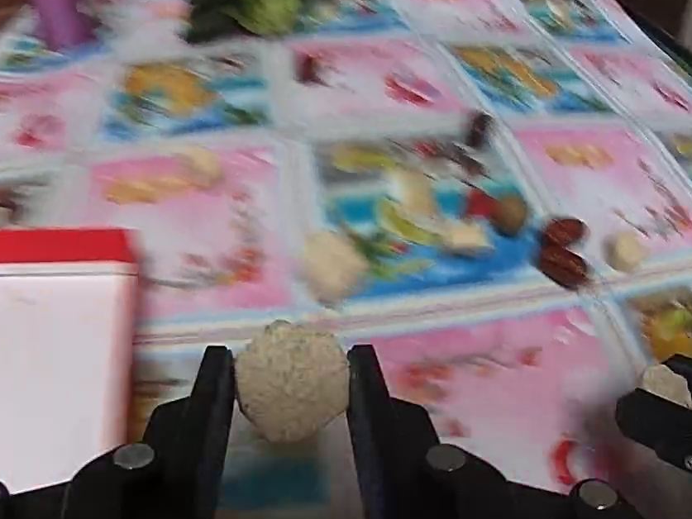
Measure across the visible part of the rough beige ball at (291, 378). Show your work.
Real span ≈ 2.9 cm
Edge pixels: (291, 323), (291, 443)
Span in pixels = 443 - 323 = 120 px
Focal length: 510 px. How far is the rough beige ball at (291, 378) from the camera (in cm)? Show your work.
Depth = focal length · real span / span in pixels = 510 · 2.9 / 120 = 12.3 cm
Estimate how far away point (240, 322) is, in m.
0.230
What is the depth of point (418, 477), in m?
0.074
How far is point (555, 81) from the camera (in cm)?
38.8
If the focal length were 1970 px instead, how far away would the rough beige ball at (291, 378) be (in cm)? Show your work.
Depth = focal length · real span / span in pixels = 1970 · 2.9 / 120 = 47.6 cm
